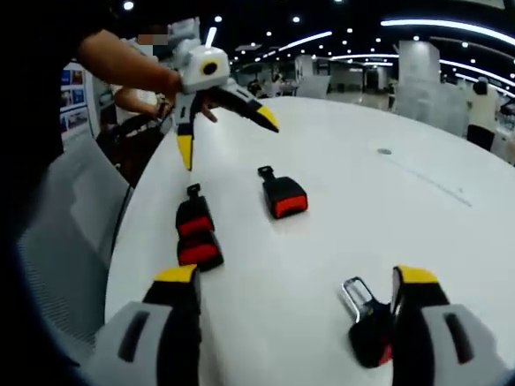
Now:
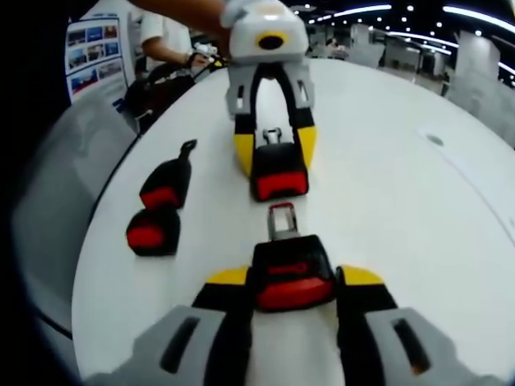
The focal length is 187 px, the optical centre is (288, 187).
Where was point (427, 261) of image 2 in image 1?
[395, 226]
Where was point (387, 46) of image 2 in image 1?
[331, 71]
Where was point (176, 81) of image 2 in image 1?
[147, 133]
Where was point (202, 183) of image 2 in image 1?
[222, 214]
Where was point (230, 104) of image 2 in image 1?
moved
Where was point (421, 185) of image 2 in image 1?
[378, 184]
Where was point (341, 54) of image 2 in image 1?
[288, 88]
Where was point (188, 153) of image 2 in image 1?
[196, 194]
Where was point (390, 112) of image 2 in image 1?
[345, 138]
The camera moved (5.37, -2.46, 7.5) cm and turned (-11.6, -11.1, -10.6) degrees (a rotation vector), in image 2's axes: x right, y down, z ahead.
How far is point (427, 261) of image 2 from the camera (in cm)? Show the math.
Match in image 1: (395, 226)
Lens distortion: too large to triangulate
Estimated depth ≈ 11.6 cm
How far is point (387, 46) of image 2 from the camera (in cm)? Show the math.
Match in image 1: (331, 71)
Lens distortion: too large to triangulate
Estimated depth ≈ 370.3 cm
